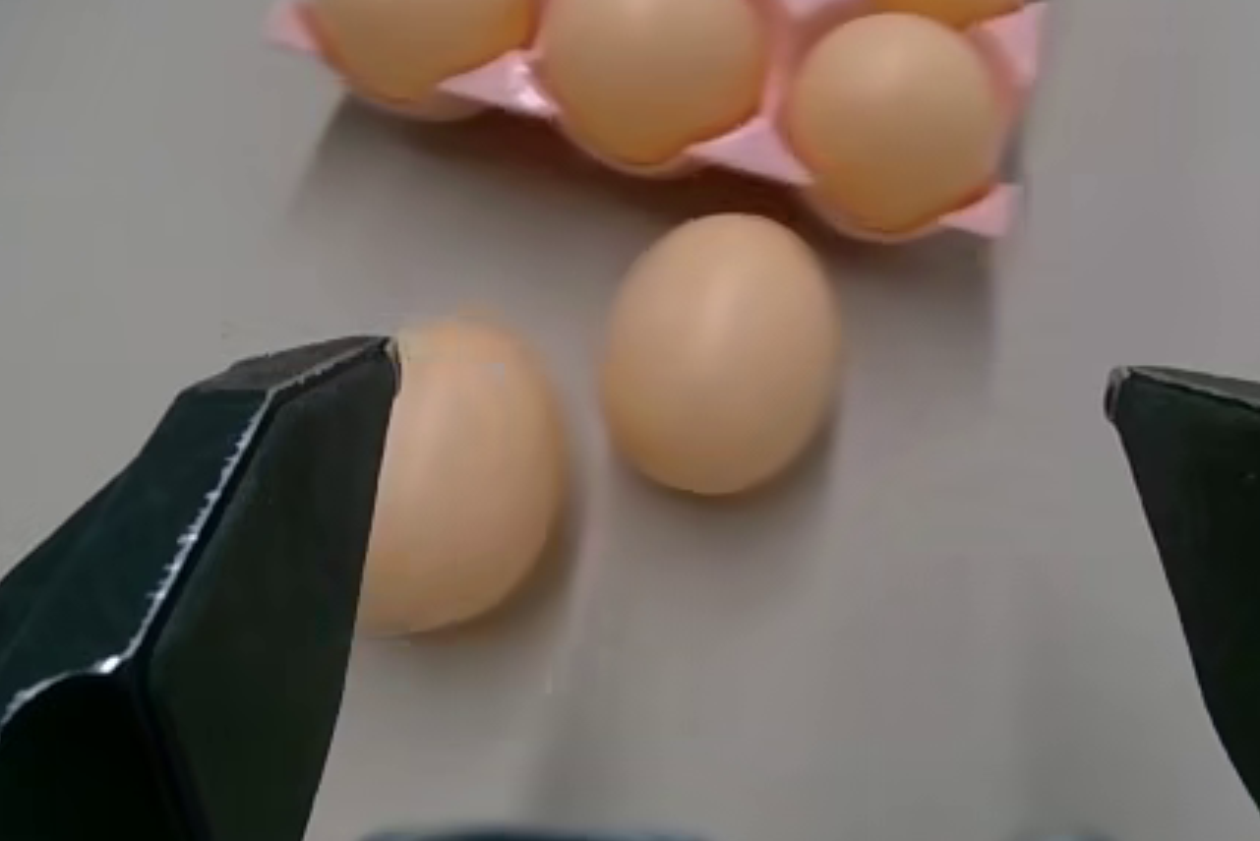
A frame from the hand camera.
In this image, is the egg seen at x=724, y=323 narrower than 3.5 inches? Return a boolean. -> True
